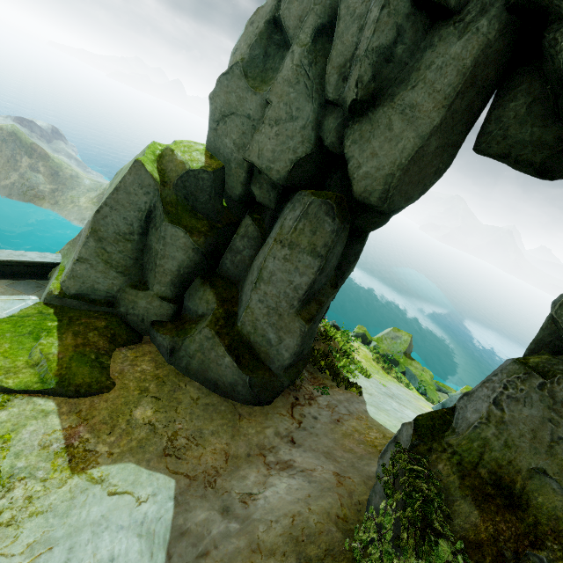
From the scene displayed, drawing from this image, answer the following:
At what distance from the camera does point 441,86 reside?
5891 millimetres

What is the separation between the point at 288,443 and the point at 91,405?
5292 millimetres

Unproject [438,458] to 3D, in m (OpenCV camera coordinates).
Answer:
(2.41, 2.72, 4.31)

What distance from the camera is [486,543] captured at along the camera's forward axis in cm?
346

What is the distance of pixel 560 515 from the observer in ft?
11.6

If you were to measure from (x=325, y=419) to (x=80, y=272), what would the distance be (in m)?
9.42

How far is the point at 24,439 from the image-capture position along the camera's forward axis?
608 cm

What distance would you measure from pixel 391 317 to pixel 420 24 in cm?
7682

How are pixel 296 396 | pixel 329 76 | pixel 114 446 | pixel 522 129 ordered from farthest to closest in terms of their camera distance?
pixel 296 396
pixel 329 76
pixel 114 446
pixel 522 129

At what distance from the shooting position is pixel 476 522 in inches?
143

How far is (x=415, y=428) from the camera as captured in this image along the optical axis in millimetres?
4691

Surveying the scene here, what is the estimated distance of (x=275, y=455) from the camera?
7.51m

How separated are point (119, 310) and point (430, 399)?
2075 centimetres

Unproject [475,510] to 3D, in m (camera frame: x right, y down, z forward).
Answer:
(2.56, 3.03, 3.72)

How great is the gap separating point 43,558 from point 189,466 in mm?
2775

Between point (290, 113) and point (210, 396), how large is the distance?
875 cm

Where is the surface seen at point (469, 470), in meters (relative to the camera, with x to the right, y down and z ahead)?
(2.72, 2.73, 4.07)

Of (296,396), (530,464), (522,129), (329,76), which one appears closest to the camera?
(530,464)

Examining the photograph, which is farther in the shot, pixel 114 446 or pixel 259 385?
pixel 259 385

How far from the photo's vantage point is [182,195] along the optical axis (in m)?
9.83

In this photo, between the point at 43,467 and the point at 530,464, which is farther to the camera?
the point at 43,467

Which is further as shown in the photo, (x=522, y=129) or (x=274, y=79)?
(x=274, y=79)

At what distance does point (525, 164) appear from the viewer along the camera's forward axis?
19.3 ft
